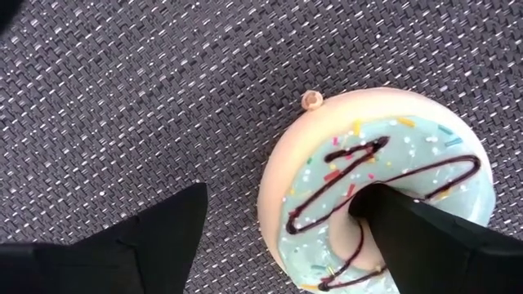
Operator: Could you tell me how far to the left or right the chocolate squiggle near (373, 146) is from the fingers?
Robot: About 2.4 cm to the right.
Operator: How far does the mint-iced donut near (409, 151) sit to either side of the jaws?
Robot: 3.6 cm to the right or so.
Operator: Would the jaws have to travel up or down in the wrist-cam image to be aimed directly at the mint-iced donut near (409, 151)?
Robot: Nudge it up.
